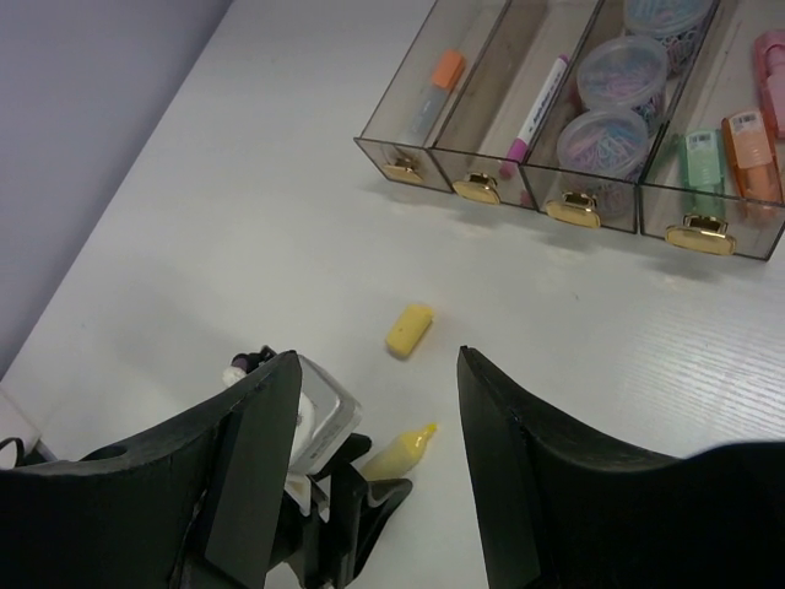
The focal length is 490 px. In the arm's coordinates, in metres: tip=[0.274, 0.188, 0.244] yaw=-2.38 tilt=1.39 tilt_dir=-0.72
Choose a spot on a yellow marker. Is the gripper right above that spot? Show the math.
Yellow marker: at (405, 450)
Spot straight below the gripper: (533, 467)
Gap right in the image ≈ -0.092 m
Gap up in the image ≈ 0.018 m
Image right, in the arm's axes = (cos(yaw), sin(yaw)) = (cos(-2.38), sin(-2.38)) = (-0.724, -0.690)
Image up, in the arm's axes = (-sin(yaw), cos(yaw)) = (0.690, -0.724)
Move = gap right * image right + gap up * image up = -0.092 * (-0.724, -0.690) + 0.018 * (0.690, -0.724) = (0.079, 0.050) m
Goal = tip + move = (0.274, 0.188) + (0.079, 0.050) = (0.353, 0.238) m
Distance to move = sqrt(0.079^2 + 0.050^2) = 0.093 m
Lined up (within 0.02 m)? 0.093 >= 0.02, so no
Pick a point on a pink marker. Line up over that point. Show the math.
Pink marker: at (546, 95)
Spot straight below the gripper: (533, 467)
Gap right in the image ≈ 0.061 m
Gap up in the image ≈ 0.300 m
Image right, in the arm's axes = (cos(yaw), sin(yaw)) = (cos(-2.38), sin(-2.38)) = (-0.724, -0.690)
Image up, in the arm's axes = (-sin(yaw), cos(yaw)) = (0.690, -0.724)
Move = gap right * image right + gap up * image up = 0.061 * (-0.724, -0.690) + 0.300 * (0.690, -0.724) = (0.163, -0.259) m
Goal = tip + move = (0.274, 0.188) + (0.163, -0.259) = (0.437, -0.071) m
Distance to move = sqrt(0.163^2 + (-0.259)^2) = 0.306 m
Lined up to begin with (within 0.02 m)? 0.306 >= 0.02, so no
